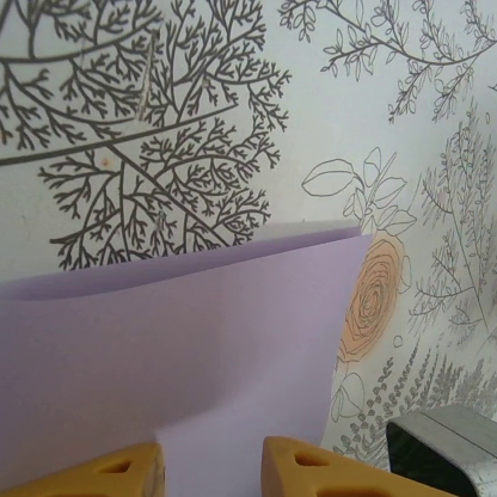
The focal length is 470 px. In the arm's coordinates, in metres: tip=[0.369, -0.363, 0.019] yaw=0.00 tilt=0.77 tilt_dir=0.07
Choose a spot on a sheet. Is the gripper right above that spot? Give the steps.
Sheet: at (172, 347)
Spot straight below the gripper: (187, 444)
Gap right in the picture ≈ -0.003 m
Gap up in the picture ≈ 0.025 m
Picture right, in the arm's axes = (cos(yaw), sin(yaw)) = (cos(0.00), sin(0.00)) = (1.000, 0.000)
Picture up, in the arm's axes = (-sin(yaw), cos(yaw)) = (0.000, 1.000)
Move = gap right · picture right + gap up · picture up = -0.003 · (1.000, 0.000) + 0.025 · (0.000, 1.000) = (-0.003, 0.025) m
Goal = tip + move = (0.369, -0.363) + (-0.003, 0.025) = (0.366, -0.338) m
Distance to move = √((-0.003)² + 0.025²) = 0.025 m
Lined up (within 0.02 m)? 0.025 ≥ 0.02, so no
